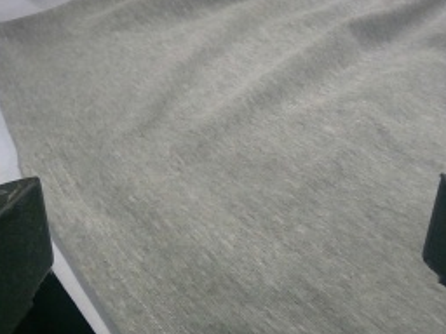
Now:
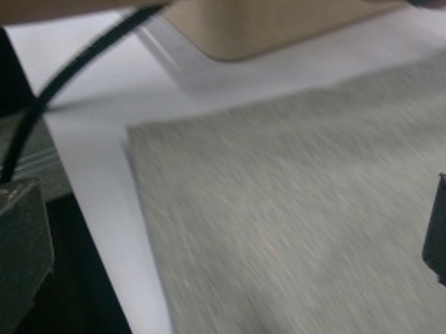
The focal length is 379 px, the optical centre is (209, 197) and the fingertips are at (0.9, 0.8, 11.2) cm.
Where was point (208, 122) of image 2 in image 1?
[51, 16]
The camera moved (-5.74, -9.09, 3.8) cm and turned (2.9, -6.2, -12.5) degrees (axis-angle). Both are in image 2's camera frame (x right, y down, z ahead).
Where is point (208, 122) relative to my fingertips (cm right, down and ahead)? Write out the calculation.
Same point in image 1: (51, 16)
Lens distortion: small
With the camera's turn undone = (51, 16) rotated by (-2.9, 6.2, 12.5) degrees = (138, 21)
Parallax in y = 21 - 122 = -101 px
Pixels from centre = 21 - 197 = -176 px
Depth = (focal length * move down - pixels from centre * move ahead) / parallax = (379 * (-9.09) - (-176) * 3.8) / (-101) = (-3445.11 - (-668.8)) / (-101) = -2776.31 / (-101) = 27.5 cm
Right of the camera = (x - centre x) * depth / focal length = (208 - 209) * 27.5 / 379 = -0.1 cm
Down from the camera = (y - centre y) * depth / focal length = (122 - 197) * 27.5 / 379 = -5.4 cm
From the fingertips = (right, down, depth) - fingertips = (-0.1, -5.4, 27.5) - (0.9, 0.8, 11.2) = (-1.0, -6.2, 16.3) cm
Between the fingers? no
